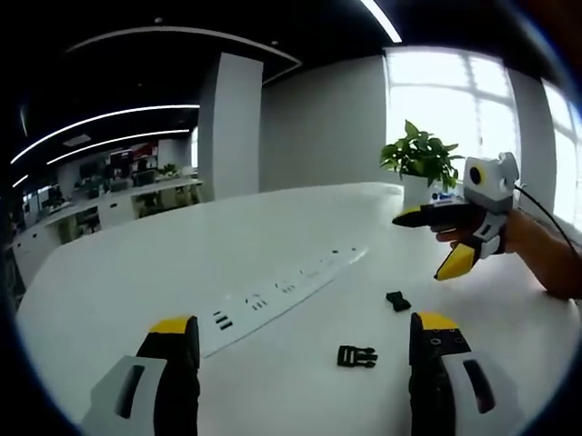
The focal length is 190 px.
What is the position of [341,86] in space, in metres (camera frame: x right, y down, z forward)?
(0.568, -1.938, 2.059)

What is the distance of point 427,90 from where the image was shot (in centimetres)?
143.6

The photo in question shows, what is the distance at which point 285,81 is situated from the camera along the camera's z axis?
2.555m

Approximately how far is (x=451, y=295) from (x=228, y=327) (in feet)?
0.873

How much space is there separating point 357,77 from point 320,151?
122.9 centimetres

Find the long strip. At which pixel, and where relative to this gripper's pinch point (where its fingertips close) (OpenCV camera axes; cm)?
(283, 291), offset (-1.6, 2.2, 9.0)

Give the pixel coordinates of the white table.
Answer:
[110,282]

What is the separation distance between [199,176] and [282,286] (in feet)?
8.239

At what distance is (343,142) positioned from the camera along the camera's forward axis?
2.308m

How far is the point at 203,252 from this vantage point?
0.962 ft

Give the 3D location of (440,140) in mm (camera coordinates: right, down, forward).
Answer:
(623, -392, 616)

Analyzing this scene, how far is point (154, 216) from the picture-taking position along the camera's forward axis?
49.8cm

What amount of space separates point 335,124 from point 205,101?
1.726m

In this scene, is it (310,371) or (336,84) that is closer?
(310,371)

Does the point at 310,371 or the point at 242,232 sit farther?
the point at 242,232

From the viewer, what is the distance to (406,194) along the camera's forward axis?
0.753 m

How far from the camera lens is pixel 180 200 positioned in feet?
11.209

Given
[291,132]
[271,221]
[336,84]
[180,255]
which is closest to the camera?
[180,255]

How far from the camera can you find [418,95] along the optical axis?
154.7 cm
